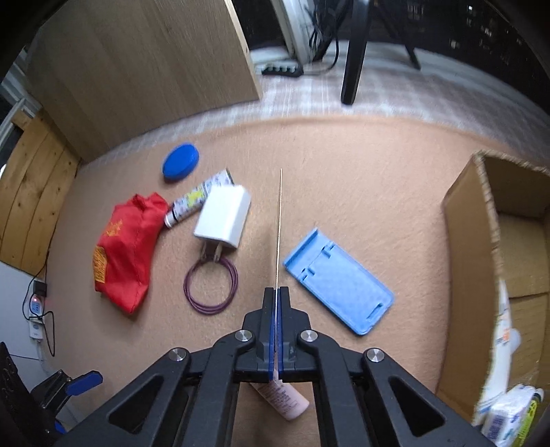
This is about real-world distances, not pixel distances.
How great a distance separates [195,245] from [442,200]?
223 millimetres

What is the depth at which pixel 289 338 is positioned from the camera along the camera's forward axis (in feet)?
0.261

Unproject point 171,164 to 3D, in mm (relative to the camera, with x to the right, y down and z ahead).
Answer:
(-124, -87, 220)

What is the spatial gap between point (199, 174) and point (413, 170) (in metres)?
0.214

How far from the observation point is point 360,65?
16.1 centimetres

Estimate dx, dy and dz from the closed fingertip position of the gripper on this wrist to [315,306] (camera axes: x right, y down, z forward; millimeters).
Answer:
(27, 11, 12)

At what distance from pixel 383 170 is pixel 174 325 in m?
0.230

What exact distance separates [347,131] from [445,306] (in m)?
0.178

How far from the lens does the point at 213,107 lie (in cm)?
25.7

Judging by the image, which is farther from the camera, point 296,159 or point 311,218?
point 296,159

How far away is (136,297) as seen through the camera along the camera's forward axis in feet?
0.530

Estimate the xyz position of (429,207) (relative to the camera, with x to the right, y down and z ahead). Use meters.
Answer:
(0.124, -0.025, 0.138)

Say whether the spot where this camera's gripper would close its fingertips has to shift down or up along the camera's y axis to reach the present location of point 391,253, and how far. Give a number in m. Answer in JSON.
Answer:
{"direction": "up", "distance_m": 0.025}

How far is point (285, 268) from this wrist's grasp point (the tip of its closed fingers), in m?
0.029

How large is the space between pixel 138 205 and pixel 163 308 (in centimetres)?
10.1

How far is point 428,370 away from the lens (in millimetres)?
100

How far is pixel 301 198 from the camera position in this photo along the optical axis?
0.171 metres

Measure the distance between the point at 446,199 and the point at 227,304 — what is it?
0.195 m

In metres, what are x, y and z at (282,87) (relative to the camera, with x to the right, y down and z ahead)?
(0.009, -0.209, 0.240)

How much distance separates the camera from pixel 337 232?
15.4 cm

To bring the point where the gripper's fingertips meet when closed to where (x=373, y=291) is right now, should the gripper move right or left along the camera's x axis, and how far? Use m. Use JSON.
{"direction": "right", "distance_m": 0.065}

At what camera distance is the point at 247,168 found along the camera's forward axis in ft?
0.649

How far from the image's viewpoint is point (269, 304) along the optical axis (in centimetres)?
10.1

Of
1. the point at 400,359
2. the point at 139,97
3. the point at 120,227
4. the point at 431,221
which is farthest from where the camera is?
the point at 139,97

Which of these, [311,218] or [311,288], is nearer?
[311,288]

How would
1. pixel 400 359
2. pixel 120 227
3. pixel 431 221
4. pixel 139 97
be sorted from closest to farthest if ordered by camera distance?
pixel 400 359
pixel 431 221
pixel 120 227
pixel 139 97

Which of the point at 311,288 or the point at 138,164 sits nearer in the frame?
the point at 311,288
